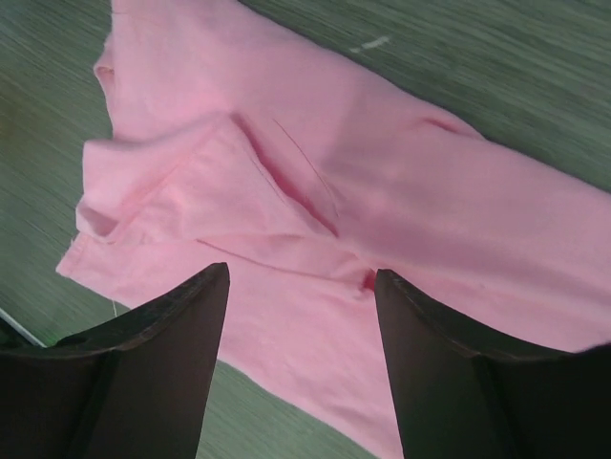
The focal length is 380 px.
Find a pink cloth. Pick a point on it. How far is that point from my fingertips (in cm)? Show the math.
Where the fingertips would meet: pixel (299, 274), depth ≈ 14.9 cm
Pink cloth: pixel (262, 155), depth ≈ 23.9 cm
Ahead = object depth - fingertip depth = 23.9 - 14.9 = 9.0 cm
Right of the fingertips ≈ -2.6 cm
Down from the fingertips ≈ -6.5 cm
Total distance = √(ahead² + right² + down²) = √(9.0² + (-2.6)² + (-6.5)²) = 11.4 cm
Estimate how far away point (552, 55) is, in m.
0.18
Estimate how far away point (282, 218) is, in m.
0.24
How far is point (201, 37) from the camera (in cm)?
22.3
